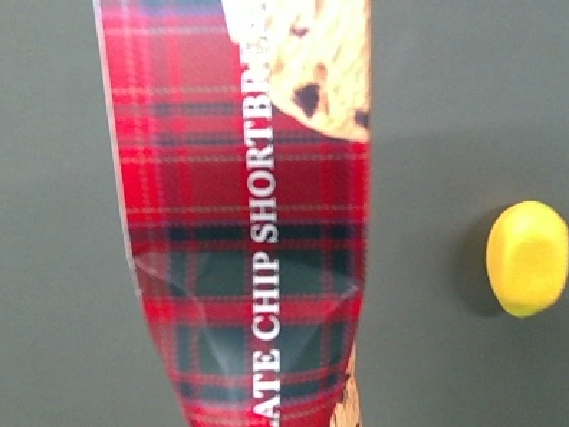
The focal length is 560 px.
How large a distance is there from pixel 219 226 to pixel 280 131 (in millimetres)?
18

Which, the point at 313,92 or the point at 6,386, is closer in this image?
the point at 313,92

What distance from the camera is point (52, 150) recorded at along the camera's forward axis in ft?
1.374

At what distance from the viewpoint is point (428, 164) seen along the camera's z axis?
39.0cm

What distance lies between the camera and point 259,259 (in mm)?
90

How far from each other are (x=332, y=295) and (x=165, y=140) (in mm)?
37

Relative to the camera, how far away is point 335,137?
3.45 inches

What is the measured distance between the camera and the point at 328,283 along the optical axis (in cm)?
9.2

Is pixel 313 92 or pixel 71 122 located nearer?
pixel 313 92

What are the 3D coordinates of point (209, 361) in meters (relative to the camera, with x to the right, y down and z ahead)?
(-0.012, 0.025, 0.093)

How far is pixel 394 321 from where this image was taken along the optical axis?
0.419 meters

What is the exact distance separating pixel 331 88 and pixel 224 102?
16 millimetres

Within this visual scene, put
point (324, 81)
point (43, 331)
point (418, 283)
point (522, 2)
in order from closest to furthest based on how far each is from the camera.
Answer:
1. point (324, 81)
2. point (522, 2)
3. point (418, 283)
4. point (43, 331)

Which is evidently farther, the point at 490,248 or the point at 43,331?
the point at 43,331

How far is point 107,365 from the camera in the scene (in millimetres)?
455

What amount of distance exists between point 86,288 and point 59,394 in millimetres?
100

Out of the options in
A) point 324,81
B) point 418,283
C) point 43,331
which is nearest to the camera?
point 324,81

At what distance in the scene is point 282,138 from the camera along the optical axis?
0.087 metres

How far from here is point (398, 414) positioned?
1.431 ft

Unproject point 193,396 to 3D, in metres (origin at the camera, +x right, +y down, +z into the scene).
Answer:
(-0.015, 0.031, 0.095)

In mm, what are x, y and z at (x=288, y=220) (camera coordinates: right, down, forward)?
(1, 1, 89)

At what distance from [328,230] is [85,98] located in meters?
0.359
